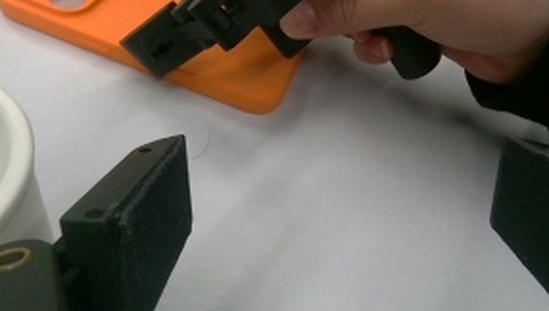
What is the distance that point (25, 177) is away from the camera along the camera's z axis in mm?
75

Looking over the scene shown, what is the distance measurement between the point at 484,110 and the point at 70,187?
0.237 metres

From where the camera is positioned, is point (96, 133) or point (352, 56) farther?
point (352, 56)

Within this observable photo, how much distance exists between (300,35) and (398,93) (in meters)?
0.092

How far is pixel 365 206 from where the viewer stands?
0.648ft

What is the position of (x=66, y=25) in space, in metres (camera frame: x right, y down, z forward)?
(-0.101, -0.063, 0.208)

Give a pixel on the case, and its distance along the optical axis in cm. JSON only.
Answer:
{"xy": [131, 12], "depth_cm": 22.3}

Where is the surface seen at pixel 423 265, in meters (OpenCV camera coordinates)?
(0.068, 0.050, 0.186)

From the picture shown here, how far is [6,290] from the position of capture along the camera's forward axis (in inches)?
2.22

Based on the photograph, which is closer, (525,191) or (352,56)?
(525,191)

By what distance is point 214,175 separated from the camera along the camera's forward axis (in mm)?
189

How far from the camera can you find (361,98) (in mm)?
239

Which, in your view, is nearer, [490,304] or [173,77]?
[490,304]

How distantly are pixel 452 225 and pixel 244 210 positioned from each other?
104 mm

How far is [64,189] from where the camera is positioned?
17.1 centimetres

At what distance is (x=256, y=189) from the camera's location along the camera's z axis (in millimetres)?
190

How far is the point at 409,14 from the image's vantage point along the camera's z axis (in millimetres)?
173

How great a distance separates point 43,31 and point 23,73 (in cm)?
2.8
